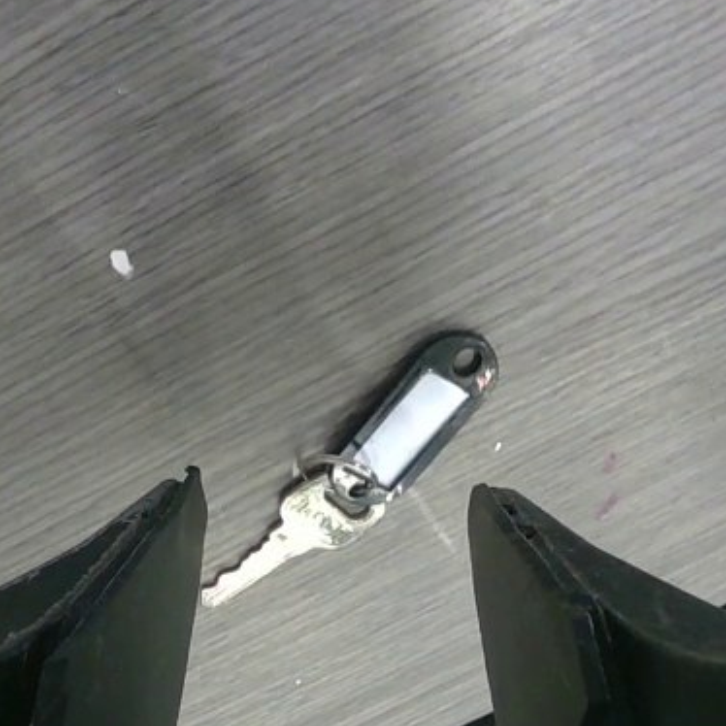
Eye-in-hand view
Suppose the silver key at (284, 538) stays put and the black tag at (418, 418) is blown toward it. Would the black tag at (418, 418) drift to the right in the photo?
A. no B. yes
A
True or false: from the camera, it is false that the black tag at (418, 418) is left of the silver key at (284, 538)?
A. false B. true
B
